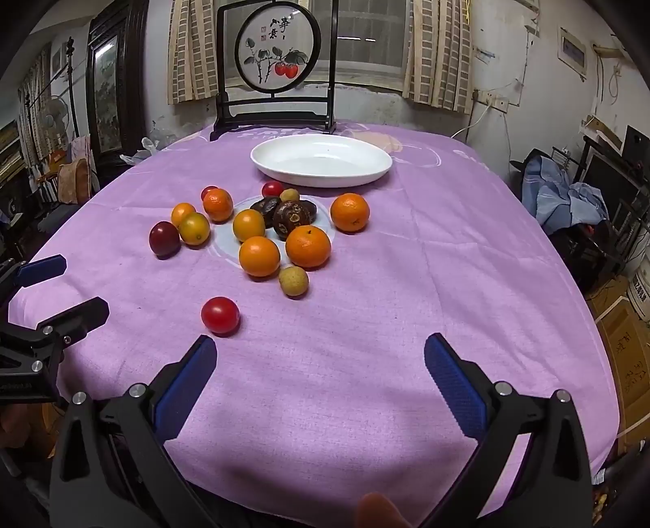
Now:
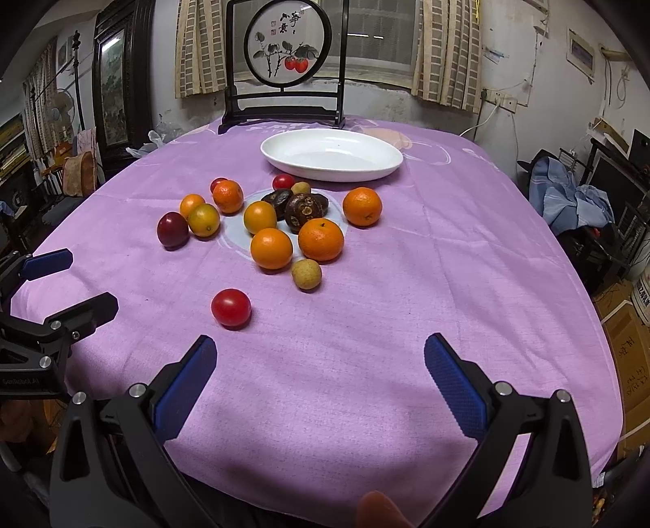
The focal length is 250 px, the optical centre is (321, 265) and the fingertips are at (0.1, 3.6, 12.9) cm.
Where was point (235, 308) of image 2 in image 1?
[224, 315]
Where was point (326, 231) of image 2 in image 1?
[312, 238]
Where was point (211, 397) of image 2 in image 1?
[200, 401]
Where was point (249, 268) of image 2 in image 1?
[237, 275]
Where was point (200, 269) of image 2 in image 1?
[190, 278]
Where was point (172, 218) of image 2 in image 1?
[163, 227]
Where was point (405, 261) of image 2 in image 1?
[391, 266]
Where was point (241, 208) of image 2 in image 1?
[231, 217]
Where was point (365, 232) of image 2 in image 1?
[352, 238]
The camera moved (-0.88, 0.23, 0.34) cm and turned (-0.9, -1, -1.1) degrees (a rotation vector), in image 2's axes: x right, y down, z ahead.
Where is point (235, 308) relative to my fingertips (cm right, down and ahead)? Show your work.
Match in image 1: (224, 315)
Lens distortion: small
Corrected for the turn = (224, 315) rotated by (0.9, 1, 1.1) degrees = (228, 309)
Shift in x = 228 - 235 = -7 px, too small to triangulate
Depth ≈ 17.3 cm
Right of the camera ≈ -6.3 cm
Down from the camera ≈ 3.1 cm
From the fingertips = (right, down, depth) - fingertips = (-6.3, 3.1, 17.3) - (0.1, 3.6, 12.9) = (-6.4, -0.5, 4.4) cm
Between the fingers? no
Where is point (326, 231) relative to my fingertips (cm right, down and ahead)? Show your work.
Match in image 1: (312, 238)
Lens distortion: small
Corrected for the turn = (312, 238) rotated by (0.9, 1, 1.1) degrees = (317, 234)
Shift in x = 317 - 326 = -9 px, too small to triangulate
Depth ≈ 22.8 cm
Right of the camera = (x - centre x) × depth / focal length = (326 - 321) × 22.8 / 250 = 0.5 cm
Down from the camera = (y - centre y) × depth / focal length = (231 - 265) × 22.8 / 250 = -3.1 cm
From the fingertips = (right, down, depth) - fingertips = (0.5, -3.1, 22.8) - (0.1, 3.6, 12.9) = (0.4, -6.7, 9.9) cm
Between the fingers? no
